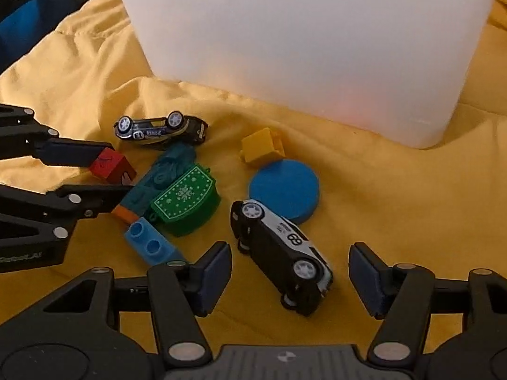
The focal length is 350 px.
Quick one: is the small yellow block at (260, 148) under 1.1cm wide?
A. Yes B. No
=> B.
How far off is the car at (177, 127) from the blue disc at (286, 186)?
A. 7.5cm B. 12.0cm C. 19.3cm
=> A.
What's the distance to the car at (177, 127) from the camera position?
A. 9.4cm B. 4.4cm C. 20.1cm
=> C.
